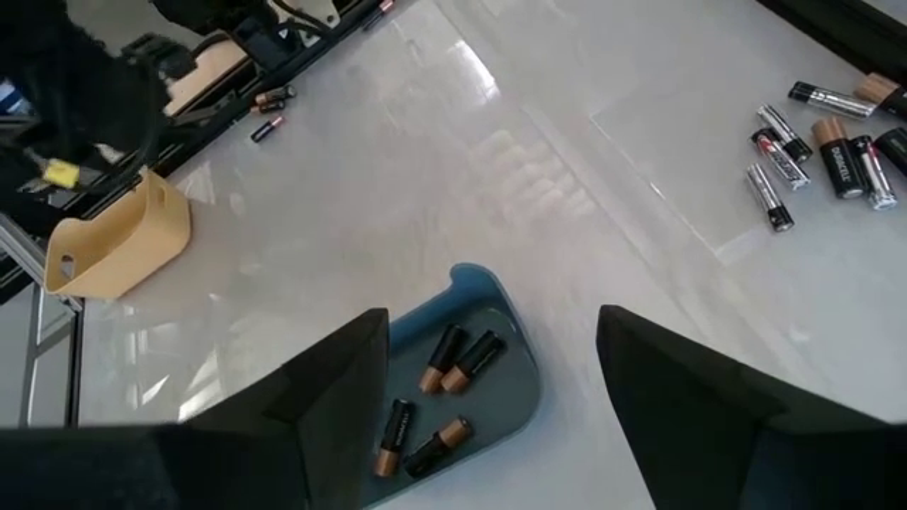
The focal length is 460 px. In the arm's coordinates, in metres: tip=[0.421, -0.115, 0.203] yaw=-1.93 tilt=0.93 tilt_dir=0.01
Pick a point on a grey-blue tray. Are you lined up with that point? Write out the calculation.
Grey-blue tray: pixel (468, 390)
Where the gripper would land if it went straight down: (617, 430)
Offset right in the picture ≈ -0.091 m
Offset up in the picture ≈ 0.029 m
Picture right, in the arm's axes = (cos(yaw), sin(yaw)) = (cos(-1.93), sin(-1.93)) = (-0.352, -0.936)
Picture up, in the arm's axes = (-sin(yaw), cos(yaw)) = (0.936, -0.352)
Move = offset right · picture right + offset up · picture up = -0.091 · (-0.352, -0.936) + 0.029 · (0.936, -0.352) = (0.059, 0.075) m
New position = tip + move = (0.421, -0.115) + (0.059, 0.075) = (0.480, -0.040) m
Length of the move = √(0.059² + 0.075²) = 0.095 m
Lined up (within 0.02 m)? 0.095 ≥ 0.02, so no
